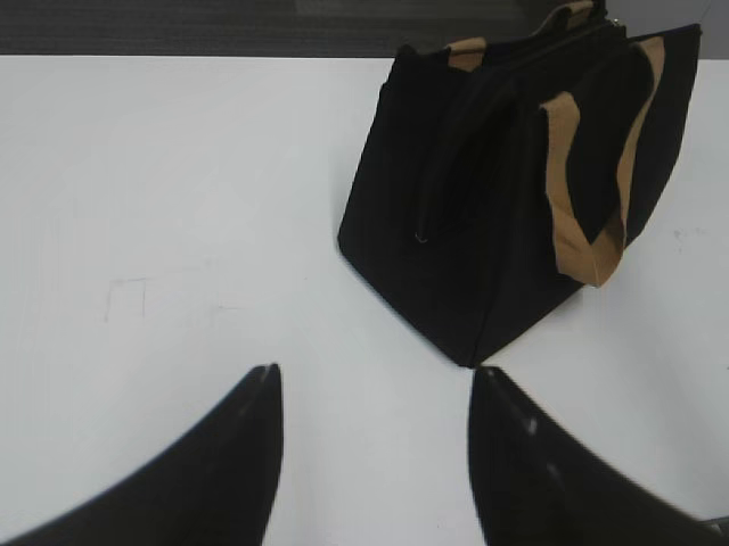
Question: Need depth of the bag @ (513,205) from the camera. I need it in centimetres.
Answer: about 30.9 centimetres

